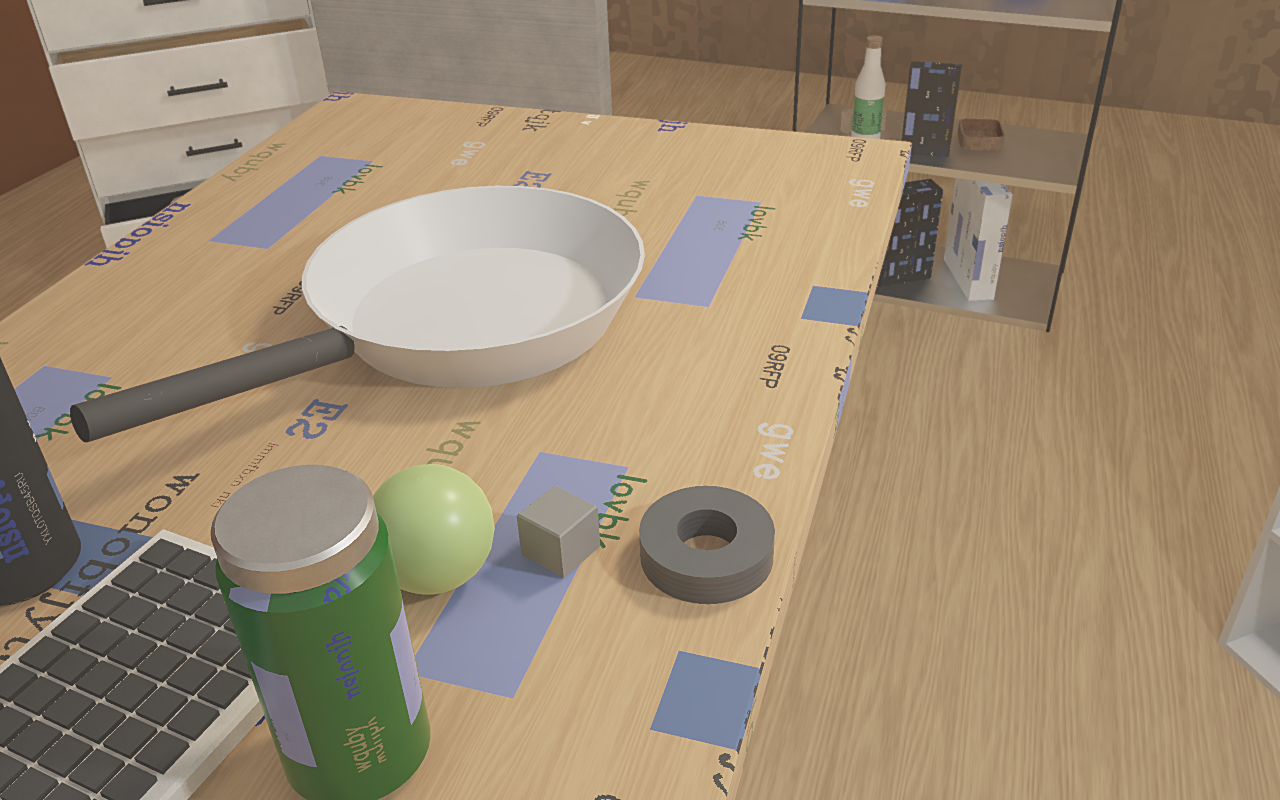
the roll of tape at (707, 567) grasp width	2.7 in
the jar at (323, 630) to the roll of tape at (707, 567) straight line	8.5 in
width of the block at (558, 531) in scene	1.7 in
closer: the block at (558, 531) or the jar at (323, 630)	The jar
